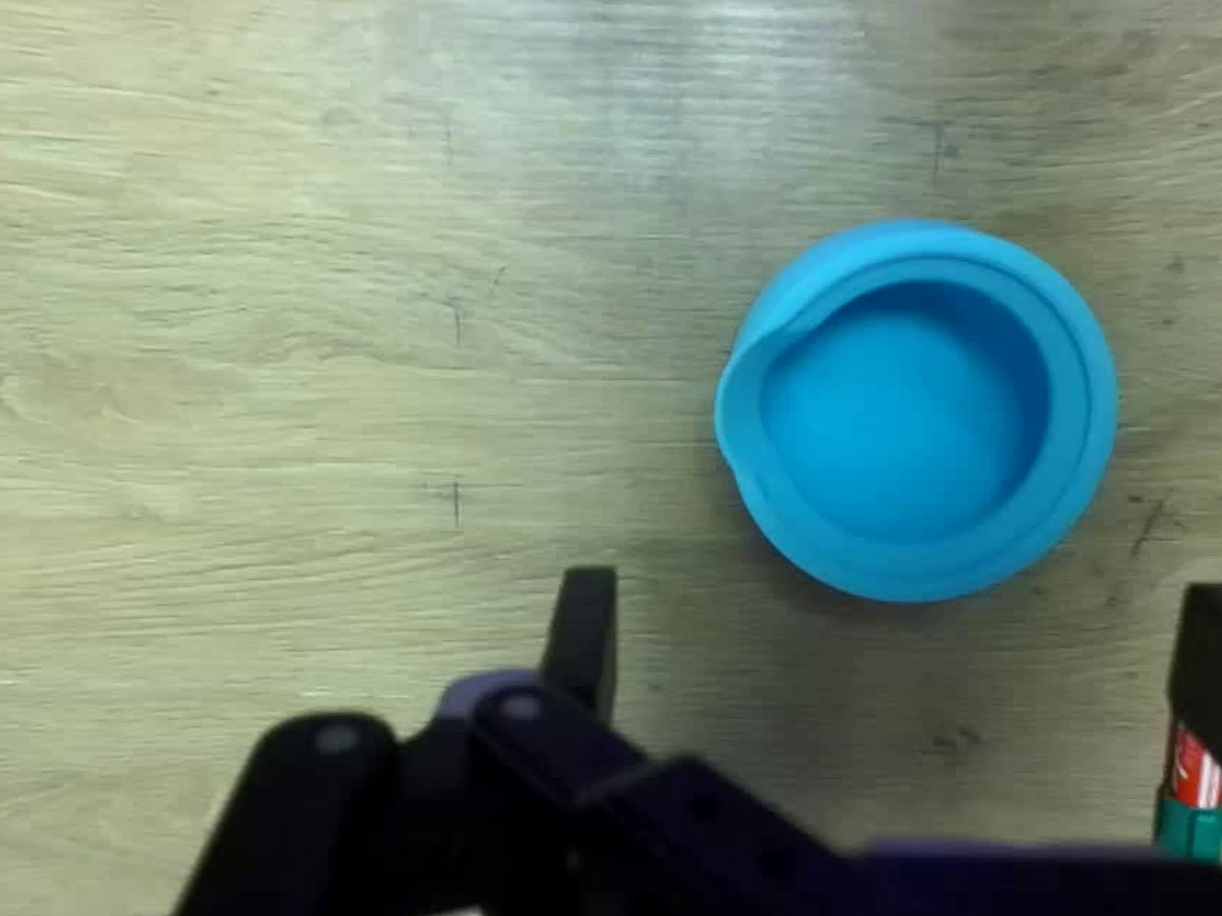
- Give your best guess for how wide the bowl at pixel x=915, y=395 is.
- approx. 10.2 centimetres
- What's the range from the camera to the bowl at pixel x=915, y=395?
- approx. 30.5 centimetres
